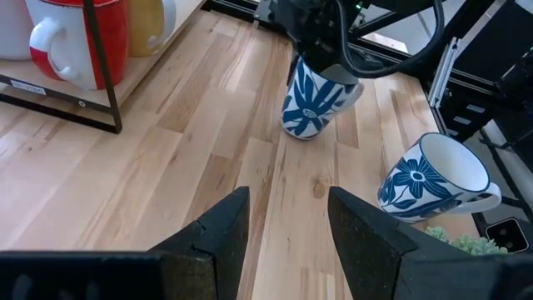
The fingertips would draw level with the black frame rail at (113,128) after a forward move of 23.1 cm.
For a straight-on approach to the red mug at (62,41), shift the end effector 20.1 cm left and 6.8 cm up.
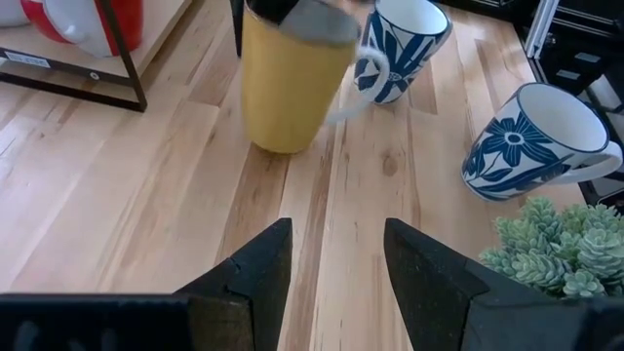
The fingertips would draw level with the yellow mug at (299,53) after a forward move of 14.6 cm.
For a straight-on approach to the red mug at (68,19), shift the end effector 20.3 cm left and 8.8 cm up.
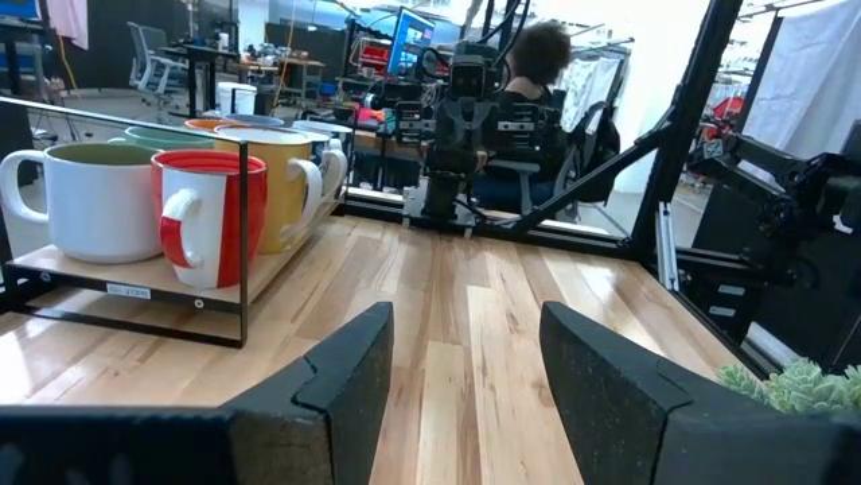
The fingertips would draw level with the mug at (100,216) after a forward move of 24.8 cm.
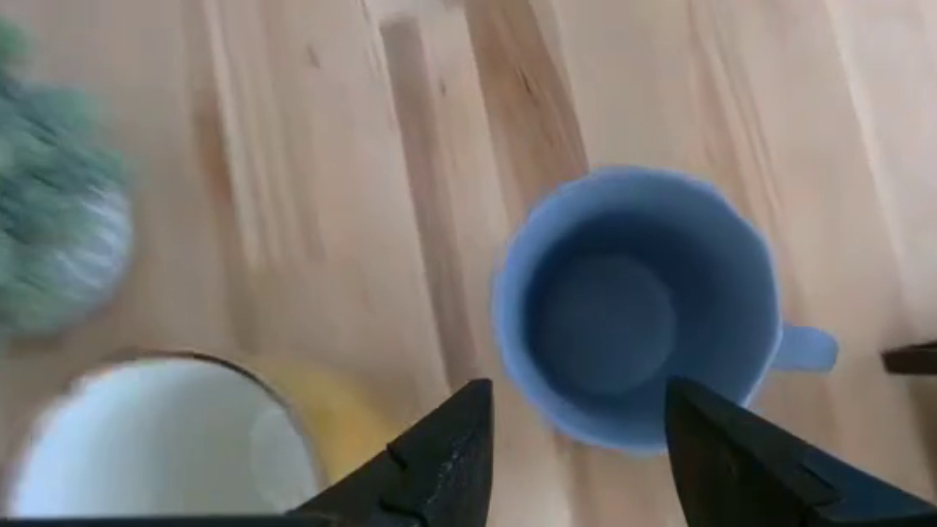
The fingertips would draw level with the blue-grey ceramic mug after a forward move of 15.2 cm.
